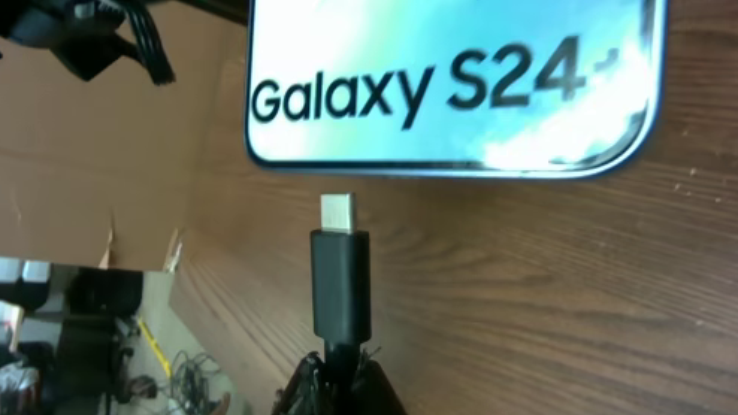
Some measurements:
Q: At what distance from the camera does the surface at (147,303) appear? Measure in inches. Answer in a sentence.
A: The depth of the surface at (147,303) is 147.9 in.
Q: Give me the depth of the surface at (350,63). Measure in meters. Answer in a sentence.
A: The distance from the camera to the surface at (350,63) is 0.086 m.
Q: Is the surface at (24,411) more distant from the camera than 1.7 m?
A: yes
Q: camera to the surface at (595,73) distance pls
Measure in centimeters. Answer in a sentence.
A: The distance from the camera to the surface at (595,73) is 6.3 cm.
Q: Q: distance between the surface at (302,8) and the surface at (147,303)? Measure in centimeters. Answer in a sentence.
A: Taking depth into account, the surface at (302,8) and the surface at (147,303) are 413.4 cm apart.
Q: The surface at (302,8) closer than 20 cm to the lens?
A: yes
